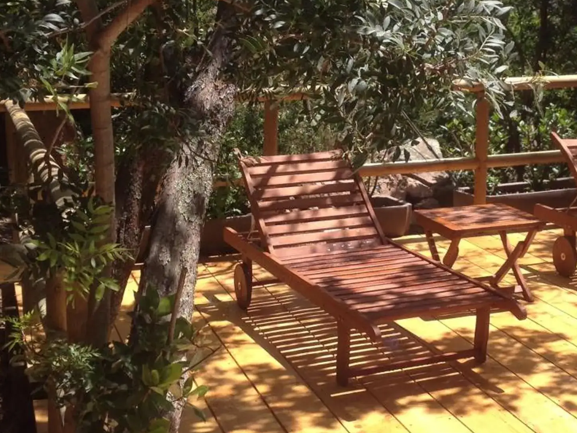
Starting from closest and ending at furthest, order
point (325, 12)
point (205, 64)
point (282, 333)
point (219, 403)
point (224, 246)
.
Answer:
1. point (325, 12)
2. point (205, 64)
3. point (219, 403)
4. point (282, 333)
5. point (224, 246)

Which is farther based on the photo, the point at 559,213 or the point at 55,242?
the point at 559,213

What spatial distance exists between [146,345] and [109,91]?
24.3 inches

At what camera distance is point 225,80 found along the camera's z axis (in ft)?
9.39

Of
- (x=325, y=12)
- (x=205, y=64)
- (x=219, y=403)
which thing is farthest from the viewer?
(x=219, y=403)

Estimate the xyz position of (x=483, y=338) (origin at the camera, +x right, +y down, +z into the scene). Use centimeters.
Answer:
(85, 53, 463)

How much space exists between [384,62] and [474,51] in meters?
0.20

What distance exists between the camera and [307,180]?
5604 millimetres

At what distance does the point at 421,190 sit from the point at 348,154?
525 centimetres

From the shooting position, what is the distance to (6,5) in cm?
253

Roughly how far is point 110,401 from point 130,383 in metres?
0.05

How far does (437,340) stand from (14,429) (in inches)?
78.0

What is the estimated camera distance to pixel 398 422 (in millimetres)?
4089

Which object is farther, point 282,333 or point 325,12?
point 282,333

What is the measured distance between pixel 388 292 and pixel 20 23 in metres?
2.58

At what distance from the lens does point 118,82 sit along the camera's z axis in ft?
17.4

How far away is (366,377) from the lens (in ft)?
15.0

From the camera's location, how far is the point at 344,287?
181 inches

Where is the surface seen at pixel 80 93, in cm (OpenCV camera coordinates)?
(-52, -31, 271)

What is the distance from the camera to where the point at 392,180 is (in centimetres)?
780

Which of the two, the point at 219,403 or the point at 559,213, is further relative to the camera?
the point at 559,213

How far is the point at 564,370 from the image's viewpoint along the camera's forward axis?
4.58 meters

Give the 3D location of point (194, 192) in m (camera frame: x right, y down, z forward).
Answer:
(-0.26, -0.07, 3.04)
